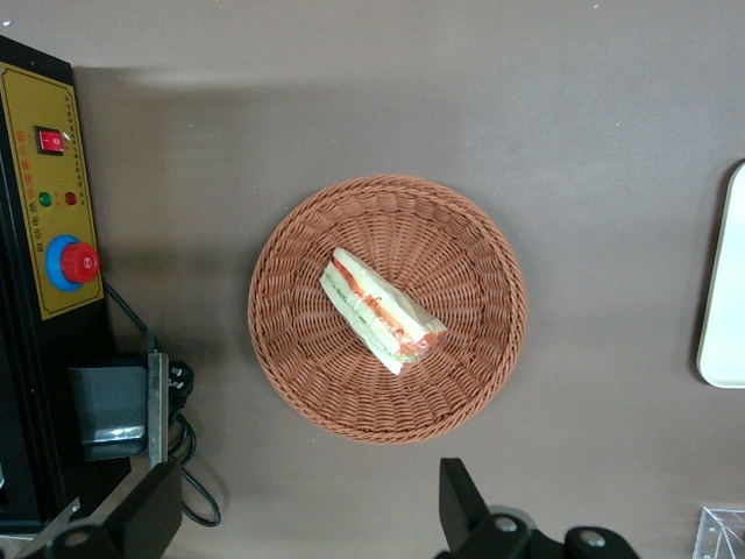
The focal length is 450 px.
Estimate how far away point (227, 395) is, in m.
0.556
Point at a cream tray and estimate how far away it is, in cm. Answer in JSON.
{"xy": [722, 316], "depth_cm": 51.5}
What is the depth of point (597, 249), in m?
0.508
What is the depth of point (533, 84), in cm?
47.4
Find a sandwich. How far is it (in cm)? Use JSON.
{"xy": [380, 311], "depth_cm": 42.3}
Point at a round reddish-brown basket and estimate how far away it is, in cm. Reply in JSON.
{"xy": [306, 383], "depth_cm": 51.2}
